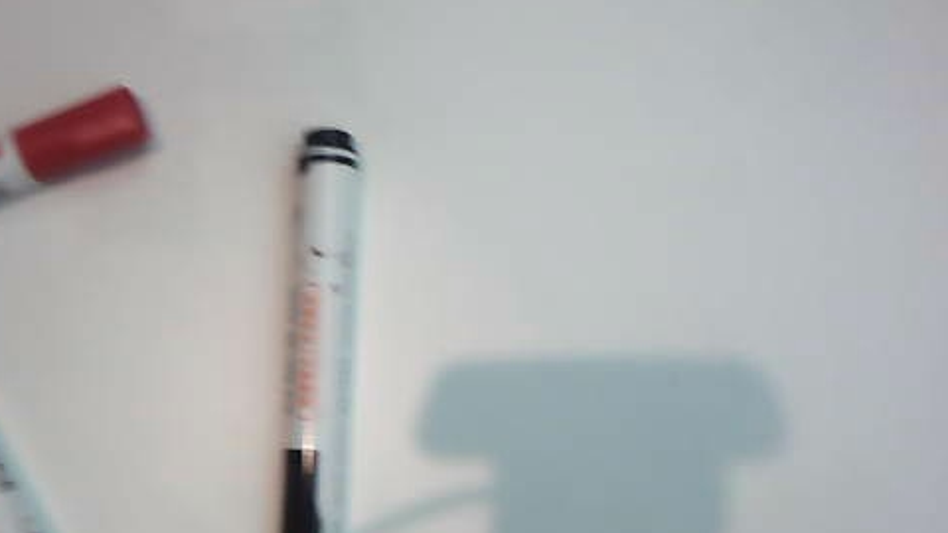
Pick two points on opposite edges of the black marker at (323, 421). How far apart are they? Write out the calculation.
Real size ≈ 1.4 cm
Edge pixels: (289, 420), (346, 423)
Apparent size = sqrt((346 - 289)^2 + (423 - 420)^2) = 57 px
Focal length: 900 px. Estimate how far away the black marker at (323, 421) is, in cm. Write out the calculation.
Depth = focal length * real size / apparent size = 900 * 1.4 / 57 = 22.1 cm
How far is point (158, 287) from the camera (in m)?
0.236
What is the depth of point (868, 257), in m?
0.227
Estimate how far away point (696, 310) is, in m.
0.229
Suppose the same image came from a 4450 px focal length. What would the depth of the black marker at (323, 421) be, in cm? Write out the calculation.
Depth = focal length * real size / apparent size = 4450 * 1.4 / 57 = 109.3 cm
